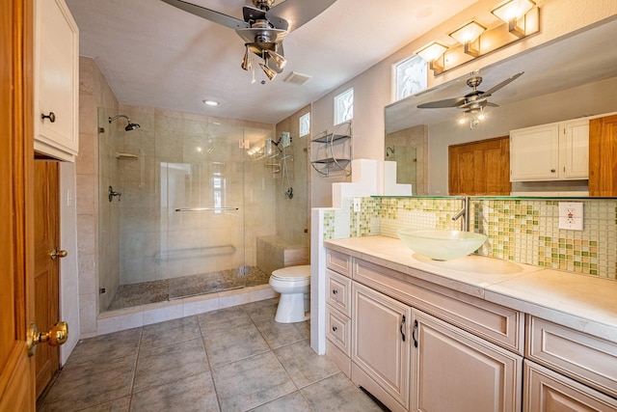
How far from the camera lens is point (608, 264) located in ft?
3.75

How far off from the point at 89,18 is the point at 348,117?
2.11m

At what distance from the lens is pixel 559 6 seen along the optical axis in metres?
1.28

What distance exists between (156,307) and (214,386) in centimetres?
128

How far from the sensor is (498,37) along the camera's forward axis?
1.48m

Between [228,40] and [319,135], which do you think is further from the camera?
[319,135]

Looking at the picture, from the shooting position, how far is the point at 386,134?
2215 mm

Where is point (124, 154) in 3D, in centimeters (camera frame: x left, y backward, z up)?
(226, -327, 63)

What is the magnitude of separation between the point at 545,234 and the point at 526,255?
14 centimetres

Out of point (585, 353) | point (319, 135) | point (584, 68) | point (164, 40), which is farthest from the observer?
point (319, 135)

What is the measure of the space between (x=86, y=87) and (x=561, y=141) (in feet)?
11.0

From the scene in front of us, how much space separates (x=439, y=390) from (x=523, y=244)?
2.81 ft

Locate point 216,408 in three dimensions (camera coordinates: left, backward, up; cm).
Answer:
(54, -157, -120)

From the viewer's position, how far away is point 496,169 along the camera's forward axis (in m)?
1.51

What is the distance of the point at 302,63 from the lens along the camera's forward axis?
7.53 ft

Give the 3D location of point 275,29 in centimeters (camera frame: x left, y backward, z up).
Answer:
(18, -143, 95)

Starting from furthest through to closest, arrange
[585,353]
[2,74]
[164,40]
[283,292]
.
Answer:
[283,292], [164,40], [585,353], [2,74]

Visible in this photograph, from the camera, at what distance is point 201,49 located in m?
2.09

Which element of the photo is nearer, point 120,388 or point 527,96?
point 527,96

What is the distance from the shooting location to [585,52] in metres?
1.22

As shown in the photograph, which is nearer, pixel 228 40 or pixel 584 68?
pixel 584 68

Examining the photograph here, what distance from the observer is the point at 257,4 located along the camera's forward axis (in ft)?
4.89

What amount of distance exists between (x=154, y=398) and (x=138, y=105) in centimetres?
327
